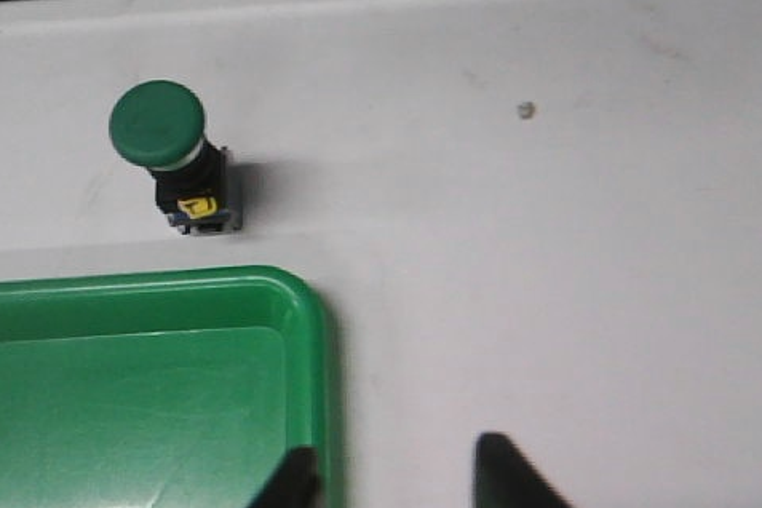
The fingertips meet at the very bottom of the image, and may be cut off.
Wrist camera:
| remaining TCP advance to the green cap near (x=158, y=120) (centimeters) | 21.5 |
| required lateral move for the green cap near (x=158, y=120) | left |
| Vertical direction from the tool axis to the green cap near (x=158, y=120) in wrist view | up |
